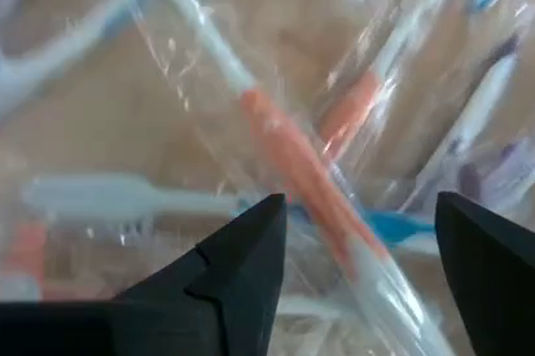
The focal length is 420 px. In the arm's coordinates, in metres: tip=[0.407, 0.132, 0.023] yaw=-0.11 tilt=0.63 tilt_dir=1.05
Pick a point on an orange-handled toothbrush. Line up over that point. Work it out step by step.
Orange-handled toothbrush: pixel (294, 166)
Going straight down, the gripper lands at: (358, 216)
Error right in the image ≈ -0.019 m
Error up in the image ≈ 0.014 m
Image right, in the arm's axes = (cos(yaw), sin(yaw)) = (cos(-0.11), sin(-0.11)) = (0.994, -0.110)
Image up, in the arm's axes = (-sin(yaw), cos(yaw)) = (0.110, 0.994)
Move = error right × image right + error up × image up = -0.019 × (0.994, -0.110) + 0.014 × (0.110, 0.994) = (-0.017, 0.016) m
Target = tip + move = (0.407, 0.132) + (-0.017, 0.016) = (0.390, 0.148) m
Distance to move = √((-0.017)² + 0.016²) = 0.023 m
Lined up before the move (within 0.02 m)? 0.023 ≥ 0.02, so no
